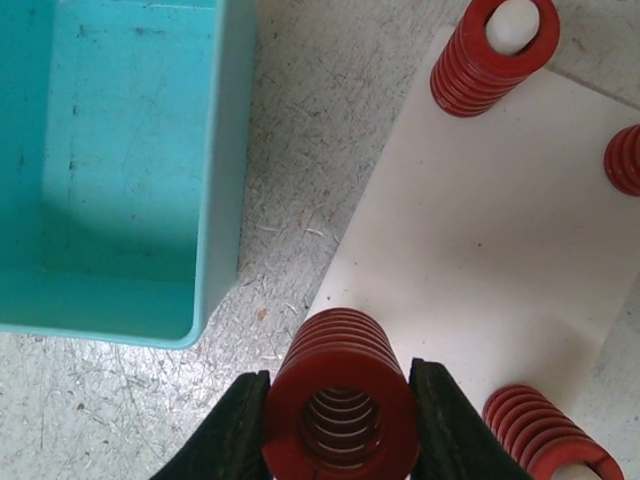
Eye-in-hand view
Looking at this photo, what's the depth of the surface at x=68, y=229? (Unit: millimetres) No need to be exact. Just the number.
206
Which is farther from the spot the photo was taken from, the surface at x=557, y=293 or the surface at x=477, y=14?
surface at x=557, y=293
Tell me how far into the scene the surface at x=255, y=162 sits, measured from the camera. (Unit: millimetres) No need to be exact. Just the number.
204
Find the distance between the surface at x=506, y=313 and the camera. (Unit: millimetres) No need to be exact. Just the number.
199
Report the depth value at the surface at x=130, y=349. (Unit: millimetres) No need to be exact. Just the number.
208
